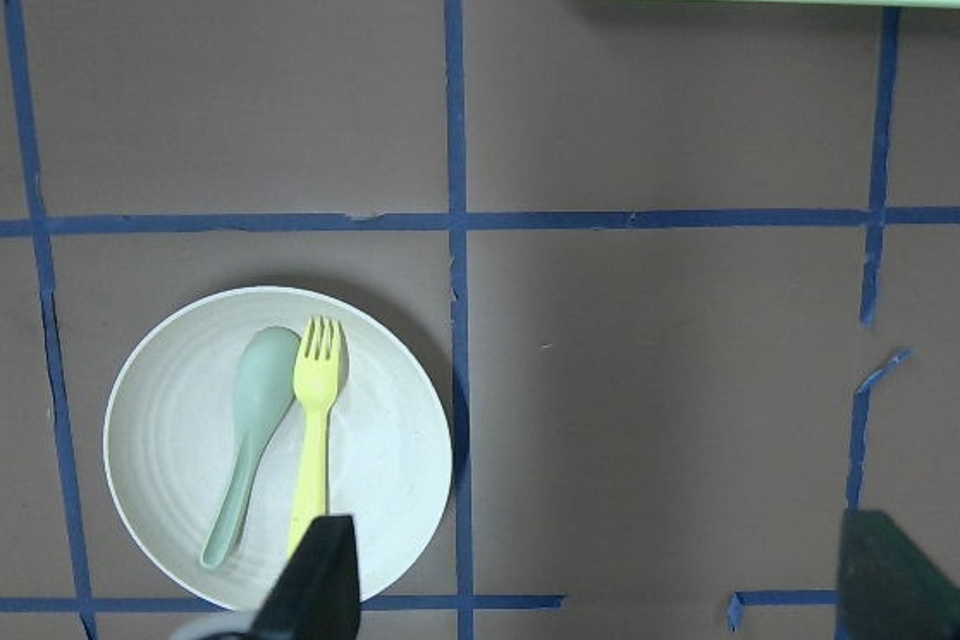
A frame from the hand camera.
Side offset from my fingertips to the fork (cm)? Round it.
14 centimetres left
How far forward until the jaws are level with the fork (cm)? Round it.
30 centimetres
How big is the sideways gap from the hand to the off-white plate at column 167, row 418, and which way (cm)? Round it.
24 centimetres left
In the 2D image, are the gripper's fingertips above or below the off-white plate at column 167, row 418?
below
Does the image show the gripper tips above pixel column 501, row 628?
yes
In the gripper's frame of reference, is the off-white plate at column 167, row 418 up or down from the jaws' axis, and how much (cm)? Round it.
7 centimetres down
